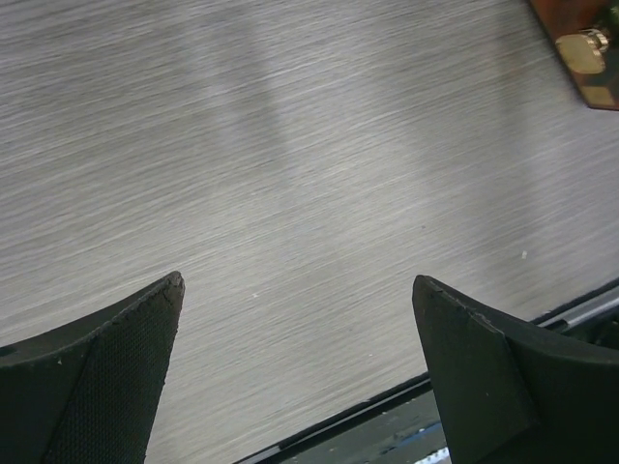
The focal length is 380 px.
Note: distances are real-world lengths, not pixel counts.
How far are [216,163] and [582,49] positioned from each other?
0.29 meters

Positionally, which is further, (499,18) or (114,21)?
(499,18)

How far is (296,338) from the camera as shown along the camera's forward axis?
0.34 metres

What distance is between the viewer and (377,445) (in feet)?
1.42

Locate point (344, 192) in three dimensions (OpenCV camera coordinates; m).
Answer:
(0.028, -0.033, 0.305)

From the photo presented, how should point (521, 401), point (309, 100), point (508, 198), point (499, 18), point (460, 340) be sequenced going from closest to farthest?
point (521, 401) → point (460, 340) → point (309, 100) → point (499, 18) → point (508, 198)

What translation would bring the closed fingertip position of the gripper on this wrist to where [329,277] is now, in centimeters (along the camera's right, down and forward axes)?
(2.0, 2.0, 18.1)

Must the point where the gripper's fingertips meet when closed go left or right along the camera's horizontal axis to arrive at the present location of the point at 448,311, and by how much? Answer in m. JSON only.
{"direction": "right", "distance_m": 0.046}

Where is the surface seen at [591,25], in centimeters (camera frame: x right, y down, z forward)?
(20.5, -15.2, 27.4)

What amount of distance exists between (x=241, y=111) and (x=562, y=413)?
0.24 meters

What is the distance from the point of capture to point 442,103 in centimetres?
30.4

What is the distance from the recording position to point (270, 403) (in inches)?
14.23

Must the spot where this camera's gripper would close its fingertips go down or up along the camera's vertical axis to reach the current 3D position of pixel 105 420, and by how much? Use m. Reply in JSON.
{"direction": "down", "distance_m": 0.027}

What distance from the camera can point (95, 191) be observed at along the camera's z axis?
24.7 cm

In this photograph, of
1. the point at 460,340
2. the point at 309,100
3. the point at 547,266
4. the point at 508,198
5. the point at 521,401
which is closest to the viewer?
the point at 521,401

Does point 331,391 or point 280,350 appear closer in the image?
point 280,350

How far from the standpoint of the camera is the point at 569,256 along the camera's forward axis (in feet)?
1.39

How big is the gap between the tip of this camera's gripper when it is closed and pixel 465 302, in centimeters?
6.1

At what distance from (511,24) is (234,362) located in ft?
1.18

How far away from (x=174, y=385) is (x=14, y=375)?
0.29m

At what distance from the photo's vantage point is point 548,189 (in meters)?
0.38

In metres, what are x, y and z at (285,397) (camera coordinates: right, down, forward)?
(-0.024, 0.158, 0.365)

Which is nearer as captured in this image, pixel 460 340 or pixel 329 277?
pixel 460 340

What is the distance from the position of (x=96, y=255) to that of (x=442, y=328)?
23.8 cm

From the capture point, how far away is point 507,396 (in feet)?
0.28

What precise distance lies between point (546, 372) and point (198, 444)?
362mm

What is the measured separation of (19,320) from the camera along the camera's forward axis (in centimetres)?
26.1
